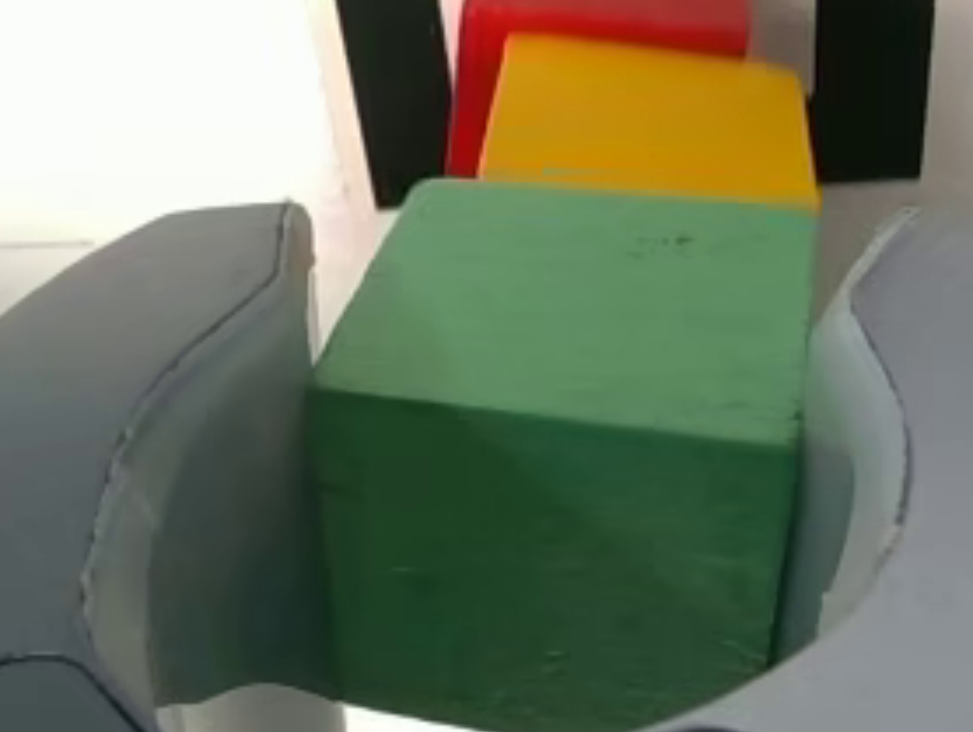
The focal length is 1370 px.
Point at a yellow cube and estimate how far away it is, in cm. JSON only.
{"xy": [603, 117], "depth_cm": 17.5}
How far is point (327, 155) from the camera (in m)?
0.260
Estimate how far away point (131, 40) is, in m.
0.253
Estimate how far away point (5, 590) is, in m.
0.080
